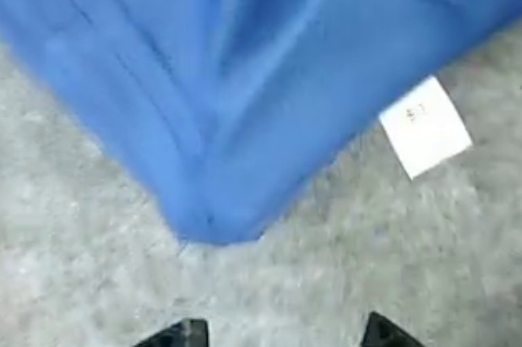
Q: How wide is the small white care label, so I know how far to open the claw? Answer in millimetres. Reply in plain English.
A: The width of the small white care label is 17 millimeters.
